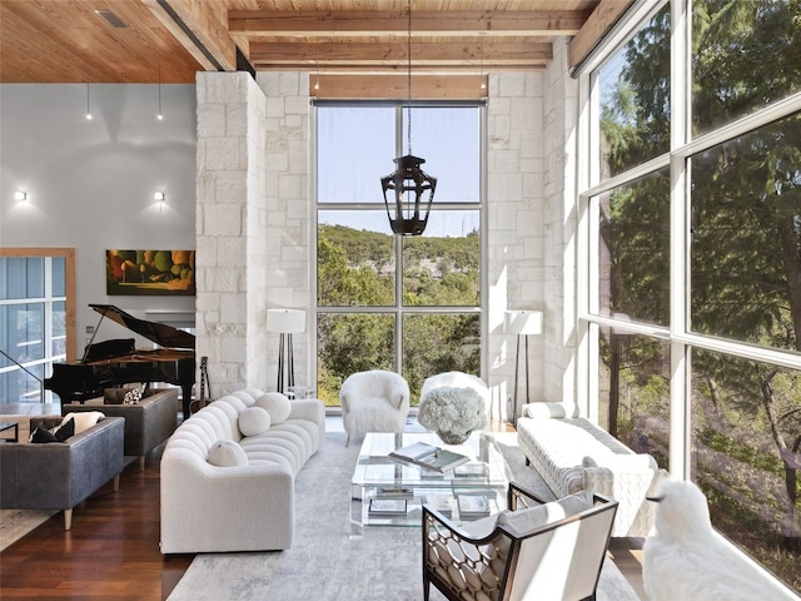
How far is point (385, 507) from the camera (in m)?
4.08
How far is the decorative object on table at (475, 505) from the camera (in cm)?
396.6
